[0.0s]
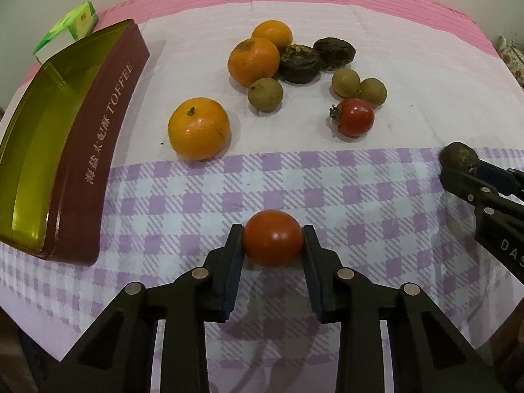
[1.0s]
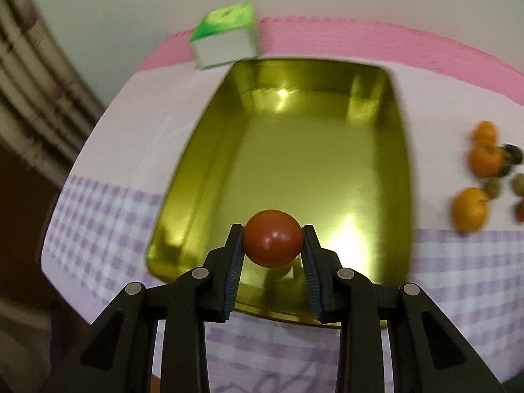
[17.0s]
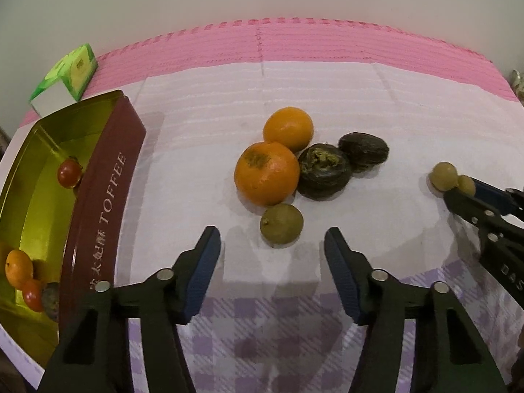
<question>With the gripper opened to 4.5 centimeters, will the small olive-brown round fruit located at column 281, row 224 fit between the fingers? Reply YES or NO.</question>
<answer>YES</answer>
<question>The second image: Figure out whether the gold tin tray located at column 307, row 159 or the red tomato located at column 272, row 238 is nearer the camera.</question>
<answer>red tomato</answer>
